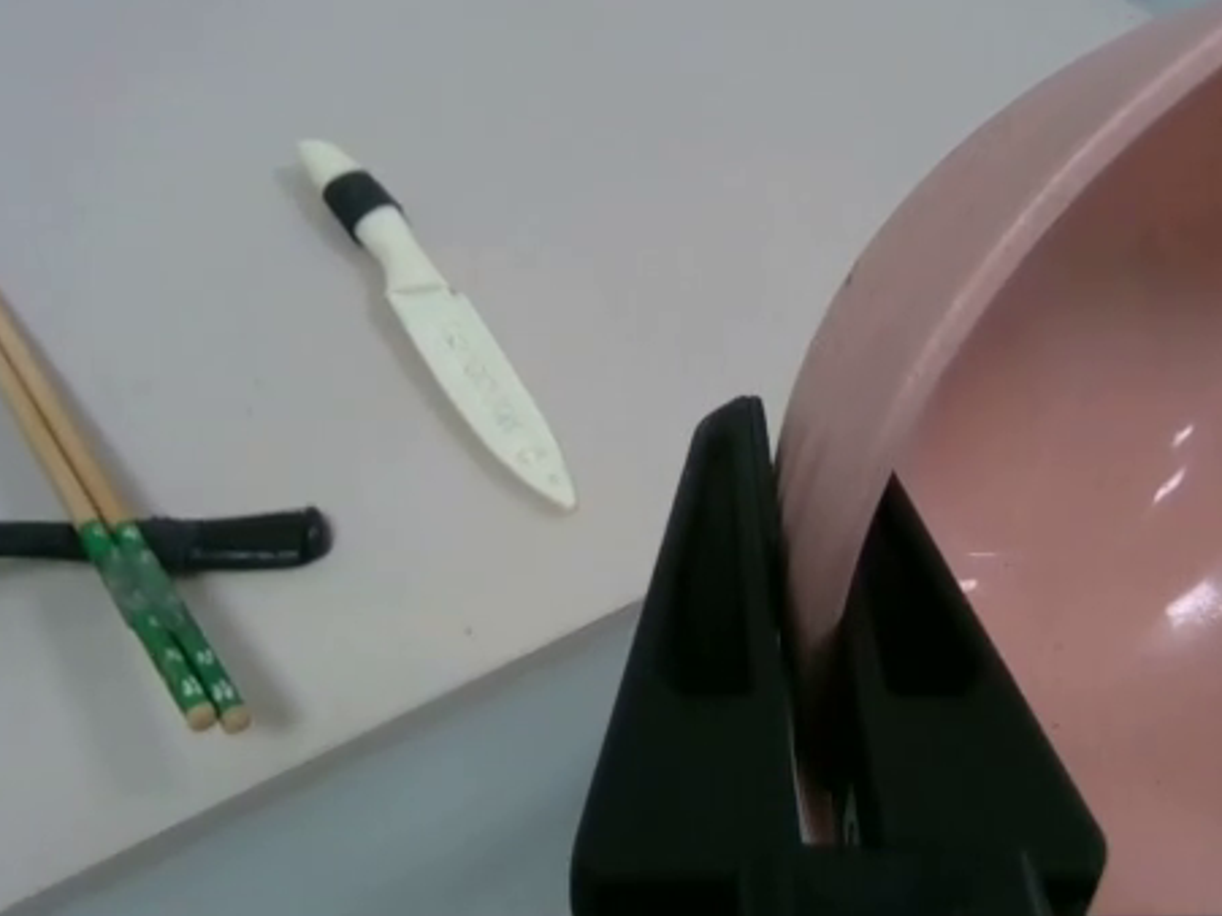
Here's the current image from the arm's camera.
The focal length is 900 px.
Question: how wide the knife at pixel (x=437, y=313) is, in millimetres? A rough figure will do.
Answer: 27 mm

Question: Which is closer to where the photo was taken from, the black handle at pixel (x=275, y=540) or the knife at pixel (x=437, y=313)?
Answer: the black handle

